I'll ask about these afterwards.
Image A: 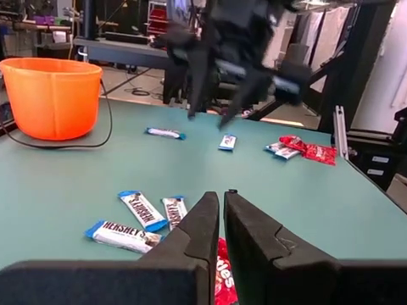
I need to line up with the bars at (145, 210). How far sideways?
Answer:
Just about 3.0 in left.
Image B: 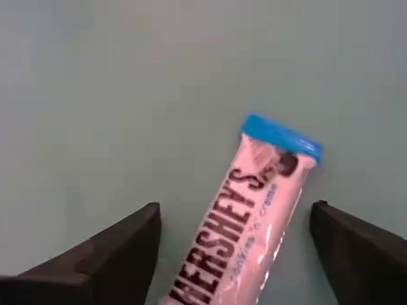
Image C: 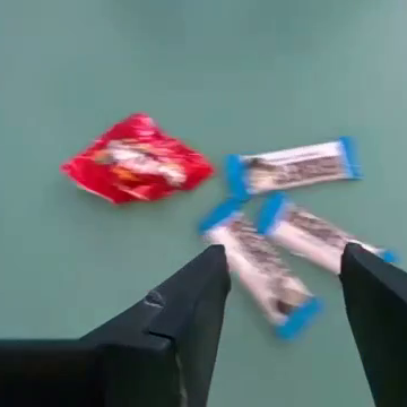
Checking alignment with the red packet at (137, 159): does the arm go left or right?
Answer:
Left.
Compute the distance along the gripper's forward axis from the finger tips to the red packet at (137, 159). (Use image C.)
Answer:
Something like 5.7 in.
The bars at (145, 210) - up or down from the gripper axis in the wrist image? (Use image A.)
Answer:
Nudge it down.
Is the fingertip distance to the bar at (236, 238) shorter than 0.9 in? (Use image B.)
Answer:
Yes.
